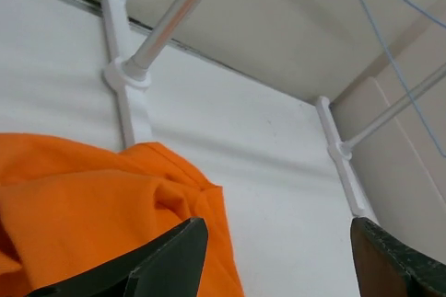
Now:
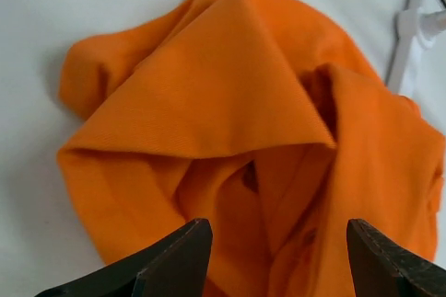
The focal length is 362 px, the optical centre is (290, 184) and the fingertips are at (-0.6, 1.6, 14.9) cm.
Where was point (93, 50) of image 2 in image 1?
out of view
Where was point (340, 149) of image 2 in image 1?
[26, 266]
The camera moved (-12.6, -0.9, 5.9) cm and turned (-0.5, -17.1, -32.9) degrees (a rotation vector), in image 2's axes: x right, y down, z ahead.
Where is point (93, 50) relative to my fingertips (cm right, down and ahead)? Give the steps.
Match in image 1: out of view, so can't triangulate
Depth ≈ 20.4 cm
Right of the camera ≈ -11.3 cm
Down from the camera ≈ -7.7 cm
Offset = (right, down, depth) - fingertips = (-11.3, -7.7, 20.4) - (-0.6, 1.6, 14.9) = (-10.7, -9.3, 5.5) cm
Would closing now pinch that exact spot? no
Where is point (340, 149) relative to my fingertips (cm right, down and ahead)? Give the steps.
Match in image 1: (26, 266)
Lens distortion: small
With the camera's turn undone = (26, 266) rotated by (0.5, 17.1, 32.9) degrees = (160, 145)
Disparity in x = 160 - 340 = -180 px
Pixels from centre = 160 - 290 = -130 px
Depth = (focal length · move right - pixels from centre · move ahead) / disparity = (362 · (-12.6) - (-130) · 5.9) / (-180) = (-4561.2 - (-767)) / (-180) = -3794.2 / (-180) = 21.1 cm
Right of the camera = (x - centre x) · depth / focal length = (340 - 290) · 21.1 / 362 = 2.9 cm
Down from the camera = (y - centre y) · depth / focal length = (149 - 184) · 21.1 / 362 = -2.0 cm
Offset = (right, down, depth) - fingertips = (2.9, -2.0, 21.1) - (-0.6, 1.6, 14.9) = (3.5, -3.6, 6.2) cm
Would closing now pinch that exact spot? no
